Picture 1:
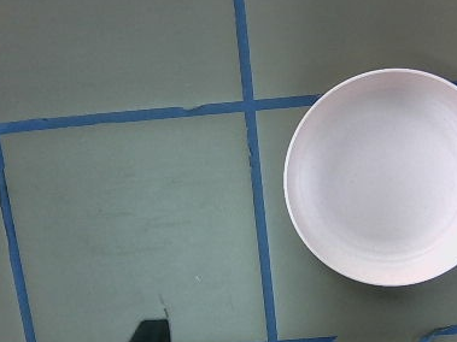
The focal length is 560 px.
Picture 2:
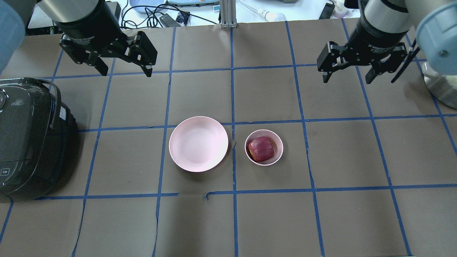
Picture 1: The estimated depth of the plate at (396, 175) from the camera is 0.507 metres.
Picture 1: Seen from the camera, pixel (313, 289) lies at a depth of 0.535 metres.
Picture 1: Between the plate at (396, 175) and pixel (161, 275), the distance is 0.242 metres.
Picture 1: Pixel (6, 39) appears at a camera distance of 0.537 metres.
